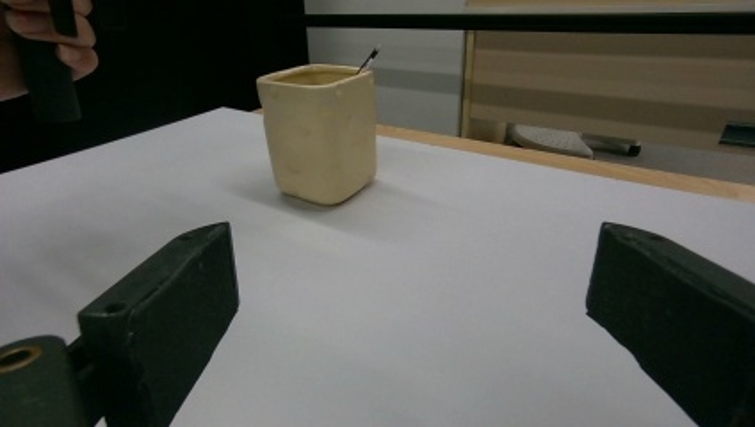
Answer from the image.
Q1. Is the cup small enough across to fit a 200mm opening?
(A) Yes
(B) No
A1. (A) Yes

